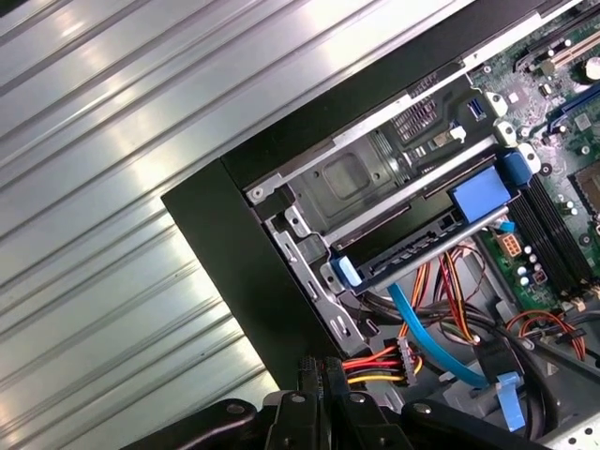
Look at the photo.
Question: Which has the lower depth value, the disk seen at (x=427, y=235) or point (x=80, y=264)?
Answer: the disk seen at (x=427, y=235)

Question: Out of point (x=325, y=114) and point (x=202, y=368), which one is the farther away?
Answer: point (x=202, y=368)

Question: At what distance from the camera does point (x=396, y=71) appear?
Answer: 17.9 cm

